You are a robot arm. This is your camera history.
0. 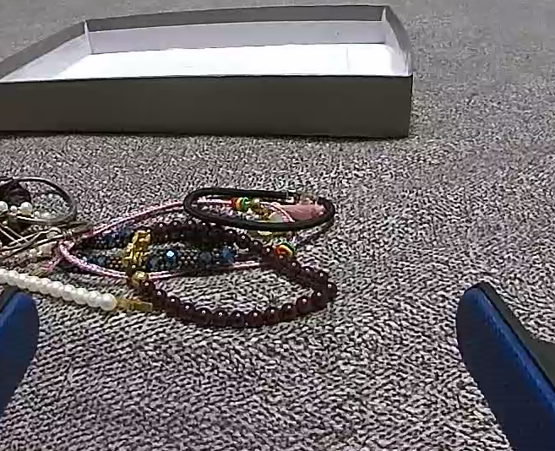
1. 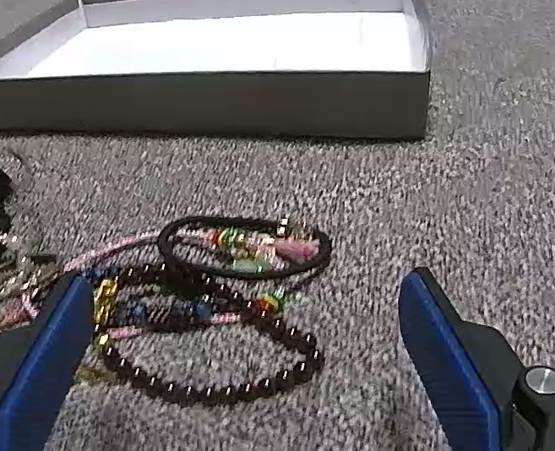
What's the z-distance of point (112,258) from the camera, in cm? 19.8
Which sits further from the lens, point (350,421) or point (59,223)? point (59,223)
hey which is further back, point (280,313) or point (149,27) point (149,27)
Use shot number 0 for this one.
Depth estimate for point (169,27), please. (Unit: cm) 44.8
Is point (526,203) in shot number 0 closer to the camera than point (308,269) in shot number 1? No.
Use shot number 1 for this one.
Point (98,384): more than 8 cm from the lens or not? Yes.
